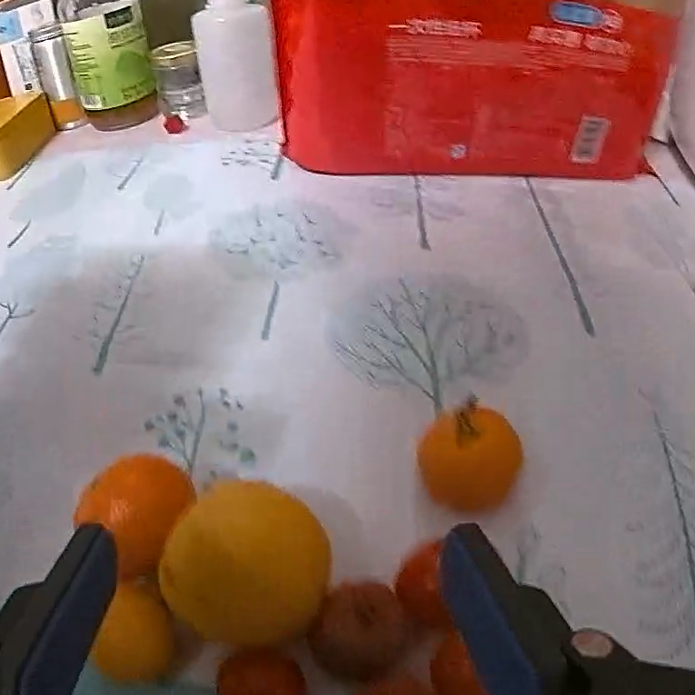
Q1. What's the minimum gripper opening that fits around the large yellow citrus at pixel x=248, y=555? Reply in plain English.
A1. The real width of the large yellow citrus at pixel x=248, y=555 is roughly 4.9 centimetres.

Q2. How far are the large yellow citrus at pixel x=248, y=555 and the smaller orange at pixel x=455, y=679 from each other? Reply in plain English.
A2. Straight-line distance, the large yellow citrus at pixel x=248, y=555 to the smaller orange at pixel x=455, y=679: 7.3 centimetres.

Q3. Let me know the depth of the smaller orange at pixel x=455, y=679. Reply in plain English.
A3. In this image, the depth of the smaller orange at pixel x=455, y=679 is roughly 14.2 centimetres.

